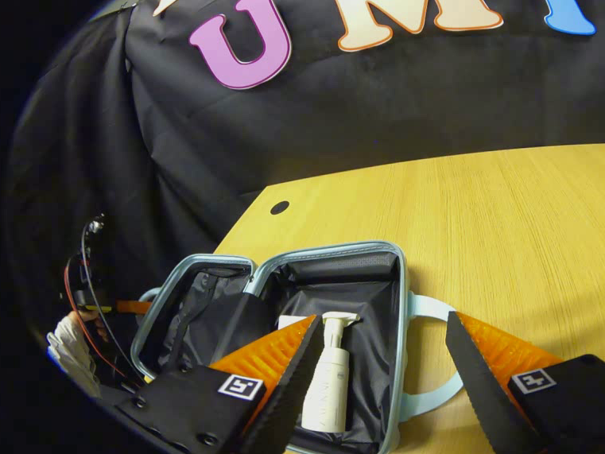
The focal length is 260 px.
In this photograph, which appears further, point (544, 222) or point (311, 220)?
point (311, 220)

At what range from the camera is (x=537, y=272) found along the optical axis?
230 mm

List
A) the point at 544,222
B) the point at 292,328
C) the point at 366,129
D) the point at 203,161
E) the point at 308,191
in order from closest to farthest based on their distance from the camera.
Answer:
the point at 292,328 → the point at 544,222 → the point at 366,129 → the point at 308,191 → the point at 203,161

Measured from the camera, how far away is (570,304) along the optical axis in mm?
168

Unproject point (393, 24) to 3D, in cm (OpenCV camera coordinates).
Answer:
(14.8, -50.3, 36.3)

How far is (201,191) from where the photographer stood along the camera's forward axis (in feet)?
3.037

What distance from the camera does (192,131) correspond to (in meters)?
0.776

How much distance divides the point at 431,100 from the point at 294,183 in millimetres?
490

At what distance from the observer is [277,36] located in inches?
18.35

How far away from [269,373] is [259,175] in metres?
0.785

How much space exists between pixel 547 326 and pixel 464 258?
175 mm

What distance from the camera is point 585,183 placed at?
0.253 metres

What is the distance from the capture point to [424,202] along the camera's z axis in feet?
1.510

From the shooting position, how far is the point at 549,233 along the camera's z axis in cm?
25.4

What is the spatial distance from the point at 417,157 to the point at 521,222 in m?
0.360

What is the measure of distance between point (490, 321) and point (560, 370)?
0.239 metres

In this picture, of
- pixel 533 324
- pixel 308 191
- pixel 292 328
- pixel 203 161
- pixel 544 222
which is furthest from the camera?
pixel 203 161

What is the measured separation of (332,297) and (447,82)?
1.844ft

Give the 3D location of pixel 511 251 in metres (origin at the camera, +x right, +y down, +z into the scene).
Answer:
(0.298, 0.047, 0.279)

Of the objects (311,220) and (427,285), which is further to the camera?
(311,220)

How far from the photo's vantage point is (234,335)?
328mm

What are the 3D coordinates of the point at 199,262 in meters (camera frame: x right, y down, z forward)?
(-0.234, 0.088, 0.529)
